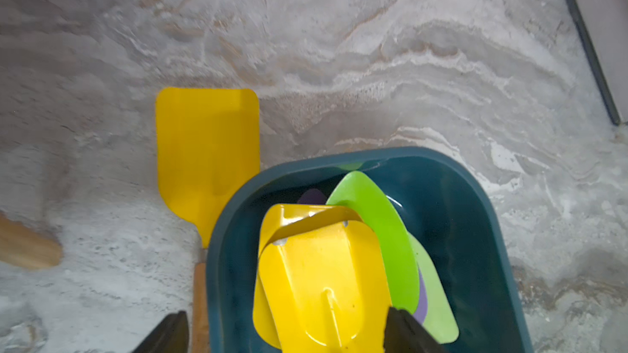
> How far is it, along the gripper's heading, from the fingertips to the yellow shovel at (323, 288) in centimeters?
4.0 cm
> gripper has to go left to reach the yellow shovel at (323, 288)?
nope
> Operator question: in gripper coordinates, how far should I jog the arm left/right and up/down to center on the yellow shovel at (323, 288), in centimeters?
right: 1.9 cm / down: 3.3 cm
